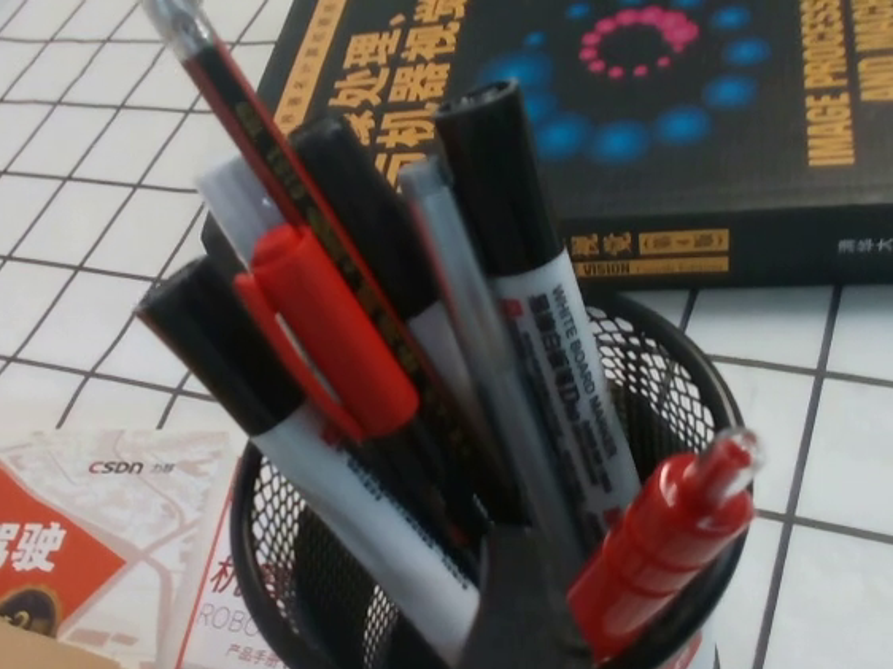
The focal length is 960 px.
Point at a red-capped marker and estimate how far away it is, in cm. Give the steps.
Position in the image: (693, 507)
Edge pixels: (632, 504), (698, 571)
Size in the image = √((698 − 632)² + (571 − 504)²) = 94 px
Actual size ≈ 1.1 cm
Depth = focal length × actual size ÷ size in the image = 960 × 1.1 ÷ 94 = 11.2 cm
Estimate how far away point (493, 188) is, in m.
0.16
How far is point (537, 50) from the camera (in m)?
0.33
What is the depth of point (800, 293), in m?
0.29
